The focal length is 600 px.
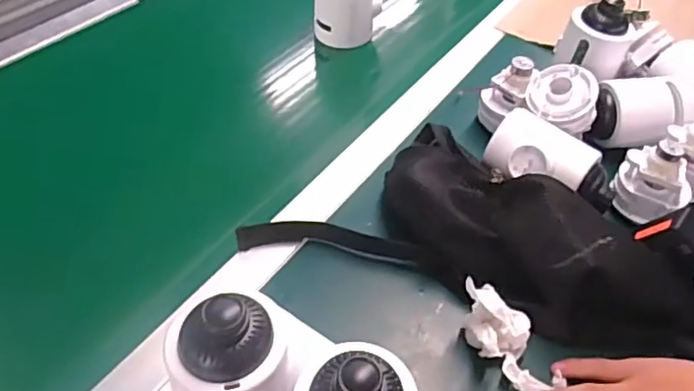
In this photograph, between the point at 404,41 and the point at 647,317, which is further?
the point at 404,41

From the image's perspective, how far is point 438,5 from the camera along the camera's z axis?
1.984 metres

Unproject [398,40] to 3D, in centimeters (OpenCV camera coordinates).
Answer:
(18.2, -53.8, 204.6)

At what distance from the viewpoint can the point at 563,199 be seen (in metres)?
0.495

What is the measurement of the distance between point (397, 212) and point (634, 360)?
23.2 cm

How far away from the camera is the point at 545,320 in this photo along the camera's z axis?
20.06 inches

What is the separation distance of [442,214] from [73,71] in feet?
1.955

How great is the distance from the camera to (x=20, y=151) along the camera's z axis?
0.850 metres

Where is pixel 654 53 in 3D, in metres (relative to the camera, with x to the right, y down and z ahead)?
(0.379, -0.174, 0.704)

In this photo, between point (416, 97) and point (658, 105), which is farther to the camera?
point (416, 97)

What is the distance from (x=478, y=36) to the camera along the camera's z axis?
80.5 centimetres

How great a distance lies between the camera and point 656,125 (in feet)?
2.007

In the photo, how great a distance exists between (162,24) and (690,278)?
78.0 centimetres

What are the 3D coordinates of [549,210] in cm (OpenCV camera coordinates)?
(17.2, 1.2, 49.8)

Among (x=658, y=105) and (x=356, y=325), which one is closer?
(x=356, y=325)

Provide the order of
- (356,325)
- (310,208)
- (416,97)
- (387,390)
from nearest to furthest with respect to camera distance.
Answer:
(387,390), (356,325), (310,208), (416,97)

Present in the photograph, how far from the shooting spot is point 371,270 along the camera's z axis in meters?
0.552

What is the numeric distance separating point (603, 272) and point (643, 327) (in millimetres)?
58

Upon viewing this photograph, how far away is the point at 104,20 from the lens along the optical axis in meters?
0.827

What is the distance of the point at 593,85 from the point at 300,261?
334 millimetres

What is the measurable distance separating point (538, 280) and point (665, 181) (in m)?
0.174

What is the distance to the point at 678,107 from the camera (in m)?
0.616

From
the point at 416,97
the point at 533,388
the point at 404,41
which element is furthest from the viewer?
the point at 404,41
